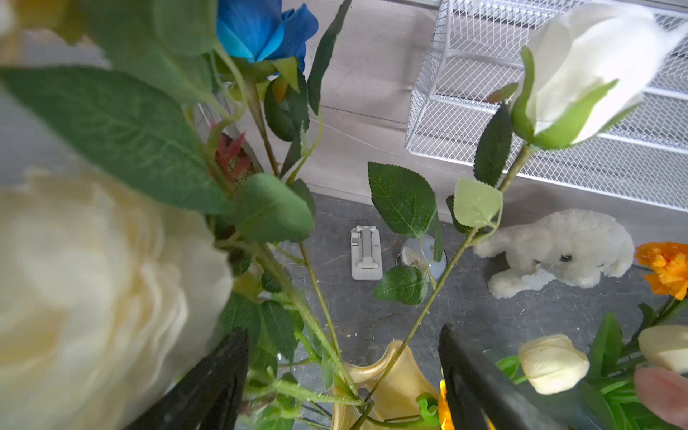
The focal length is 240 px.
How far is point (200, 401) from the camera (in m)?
0.065
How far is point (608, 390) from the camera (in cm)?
23.6
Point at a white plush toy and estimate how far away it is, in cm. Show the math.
Pixel: (577, 245)
Edges: (544, 217), (564, 282)
Apparent size = √((564 - 544)² + (282 - 217)²) = 68 px
Physical size ≈ 10.3 cm
Distance = focal length · physical size / apparent size = 240 · 10.3 / 68 = 36.4 cm
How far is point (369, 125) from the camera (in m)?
0.435
